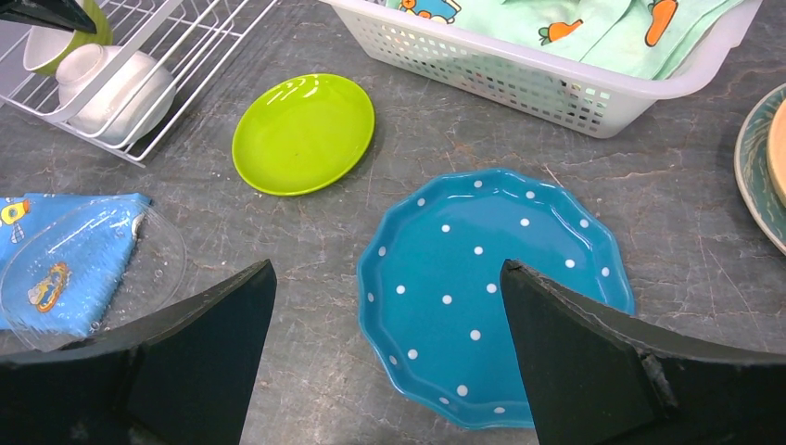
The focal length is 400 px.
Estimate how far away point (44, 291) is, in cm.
37.0
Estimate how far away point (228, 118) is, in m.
0.46
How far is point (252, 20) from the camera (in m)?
0.53
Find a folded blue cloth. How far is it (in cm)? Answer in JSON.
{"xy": [46, 260], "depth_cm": 39.3}
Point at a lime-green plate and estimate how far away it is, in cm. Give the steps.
Position in the image: (303, 132)
Edge pixels: (235, 169), (370, 101)
Apparent size = √((370 − 235)² + (169 − 101)²) = 151 px
True size ≈ 15.1 cm
Distance from the camera = focal length × true size ÷ apparent size = 400 × 15.1 ÷ 151 = 40.0 cm
